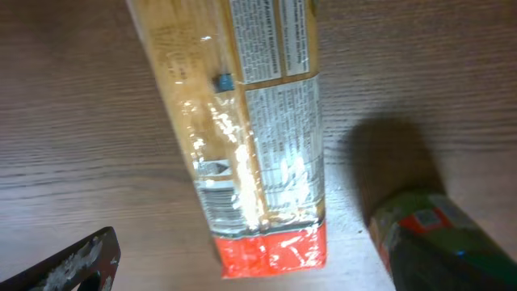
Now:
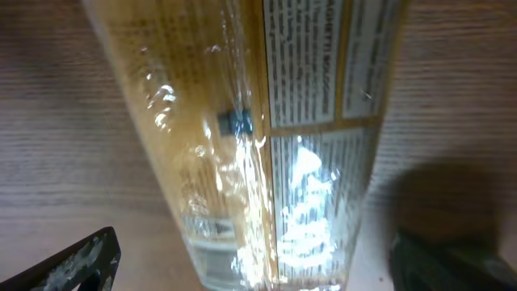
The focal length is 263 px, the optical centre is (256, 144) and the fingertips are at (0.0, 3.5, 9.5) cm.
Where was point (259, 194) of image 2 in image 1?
[244, 134]
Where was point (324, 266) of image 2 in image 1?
[300, 199]
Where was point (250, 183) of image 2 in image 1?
[237, 125]
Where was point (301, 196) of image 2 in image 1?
[271, 134]
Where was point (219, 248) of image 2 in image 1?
[221, 187]
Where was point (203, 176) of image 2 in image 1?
[206, 125]
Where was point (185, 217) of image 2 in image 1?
[194, 163]
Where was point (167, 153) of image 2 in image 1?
[181, 109]
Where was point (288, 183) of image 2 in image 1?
[261, 124]
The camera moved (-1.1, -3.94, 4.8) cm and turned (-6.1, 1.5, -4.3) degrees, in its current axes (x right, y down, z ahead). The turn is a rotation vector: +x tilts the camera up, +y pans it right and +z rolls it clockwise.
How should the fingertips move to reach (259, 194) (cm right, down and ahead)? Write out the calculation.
Same point in image 1: (244, 134)
Lens distortion: small
Without the rotation = (244, 134) rotated by (6.1, -1.5, 4.3) degrees = (239, 105)
Disparity in y = 105 − 194 = -89 px
Pixels from centre = 105 − 144 = -39 px
Depth = (focal length × move down − pixels from centre × move ahead) / disparity = (263 × (-3.94) − (-39) × 4.8) / (-89) = (-1036.22 − (-187.2)) / (-89) = -849.02 / (-89) = 9.5 cm
Right of the camera = (x − centre x) × depth / focal length = (259 − 256) × 9.5 / 263 = 0.1 cm
Down from the camera = (y − centre y) × depth / focal length = (194 − 144) × 9.5 / 263 = 1.8 cm
From the fingertips = (right, down, depth) − fingertips = (0.1, 1.8, 9.5) − (0.0, 3.5, 9.5) = (0.1, -1.7, 0.0) cm
Between the fingers? maybe
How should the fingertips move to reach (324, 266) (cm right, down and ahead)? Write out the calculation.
Same point in image 1: (300, 199)
Lens distortion: small
Without the rotation = (300, 199) rotated by (6.1, -1.5, 4.3) degrees = (289, 173)
Disparity in y = 173 − 266 = -93 px
Pixels from centre = 173 − 144 = 29 px
Depth = (focal length × move down − pixels from centre × move ahead) / disparity = (263 × (-3.94) − 29 × 4.8) / (-93) = (-1036.22 − 139.2) / (-93) = -1175.42 / (-93) = 12.6 cm
Right of the camera = (x − centre x) × depth / focal length = (324 − 256) × 12.6 / 263 = 3.3 cm
Down from the camera = (y − centre y) × depth / focal length = (266 − 144) × 12.6 / 263 = 5.8 cm
From the fingertips = (right, down, depth) − fingertips = (3.3, 5.8, 12.6) − (0.0, 3.5, 9.5) = (3.3, 2.3, 3.1) cm
Between the fingers? no
